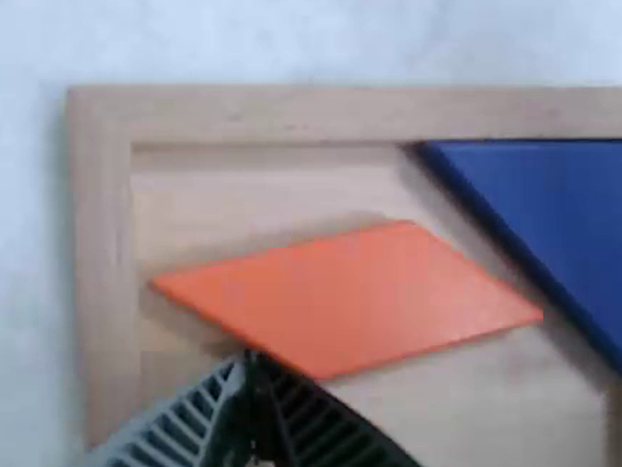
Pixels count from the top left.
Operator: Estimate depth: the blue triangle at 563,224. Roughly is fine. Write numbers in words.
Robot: one hundred forty-five millimetres
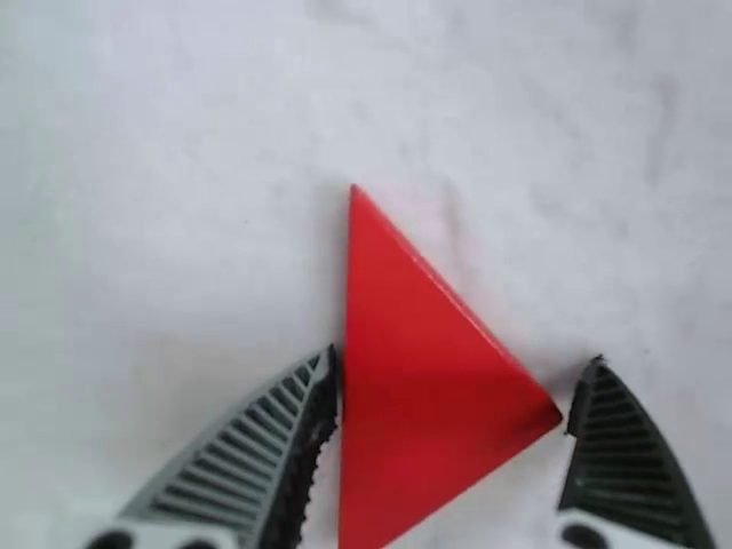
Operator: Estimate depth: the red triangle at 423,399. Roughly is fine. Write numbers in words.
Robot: one hundred twelve millimetres
